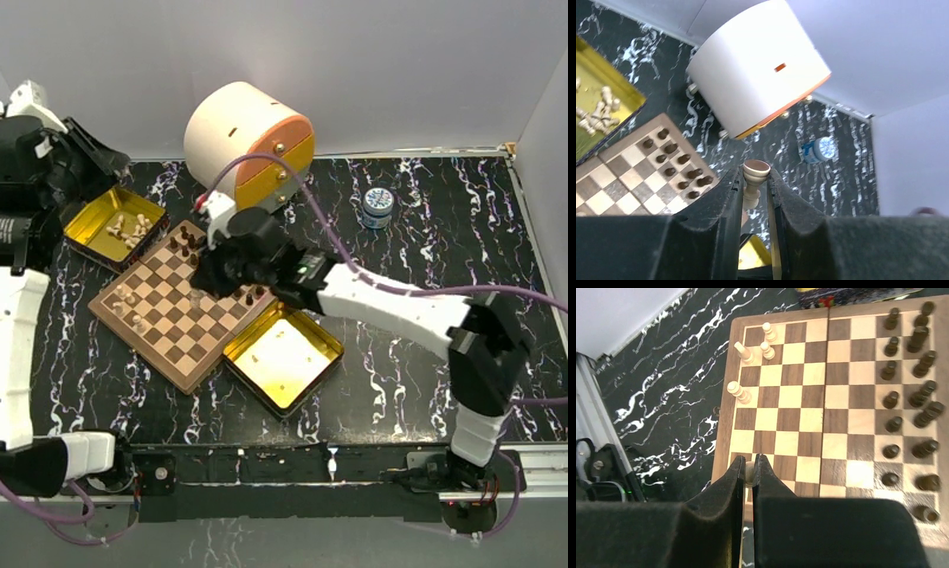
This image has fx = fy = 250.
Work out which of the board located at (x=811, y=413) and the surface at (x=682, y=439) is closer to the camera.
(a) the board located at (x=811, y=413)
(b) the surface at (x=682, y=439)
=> a
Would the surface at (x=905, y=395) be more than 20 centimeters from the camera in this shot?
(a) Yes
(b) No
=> a
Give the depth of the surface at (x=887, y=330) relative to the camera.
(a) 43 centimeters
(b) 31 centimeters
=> b
